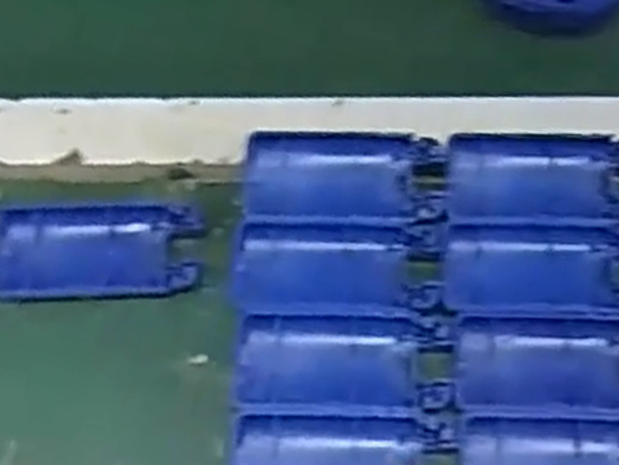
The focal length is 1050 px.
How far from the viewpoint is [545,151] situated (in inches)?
19.76

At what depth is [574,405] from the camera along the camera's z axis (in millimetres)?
451

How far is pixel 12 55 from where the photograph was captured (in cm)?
74.4

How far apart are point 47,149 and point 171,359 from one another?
0.129 metres

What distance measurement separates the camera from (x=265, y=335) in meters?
0.478

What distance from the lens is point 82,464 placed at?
1.509 ft

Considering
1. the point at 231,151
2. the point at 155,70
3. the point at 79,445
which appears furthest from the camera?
the point at 155,70

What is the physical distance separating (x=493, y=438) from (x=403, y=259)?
0.091 m

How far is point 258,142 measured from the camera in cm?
51.0

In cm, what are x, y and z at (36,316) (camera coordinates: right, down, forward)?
(-12.4, 3.8, 49.0)

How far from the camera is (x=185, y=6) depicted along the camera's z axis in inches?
29.26

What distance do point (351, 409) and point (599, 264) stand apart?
0.134 metres

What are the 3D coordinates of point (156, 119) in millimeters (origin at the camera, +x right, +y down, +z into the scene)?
(-76, -56, 524)

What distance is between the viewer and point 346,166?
50.6cm

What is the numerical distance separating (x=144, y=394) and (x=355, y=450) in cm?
9.6

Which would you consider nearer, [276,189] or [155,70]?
[276,189]

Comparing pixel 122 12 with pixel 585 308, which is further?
pixel 122 12

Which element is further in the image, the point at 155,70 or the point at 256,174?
the point at 155,70

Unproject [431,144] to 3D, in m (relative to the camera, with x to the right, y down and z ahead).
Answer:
(0.058, -0.042, 0.502)

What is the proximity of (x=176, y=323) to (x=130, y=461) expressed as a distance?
2.52 inches

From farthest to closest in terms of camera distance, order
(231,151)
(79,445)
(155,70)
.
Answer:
(155,70), (231,151), (79,445)

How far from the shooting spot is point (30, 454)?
1.530 feet

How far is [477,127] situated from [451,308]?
0.092 m
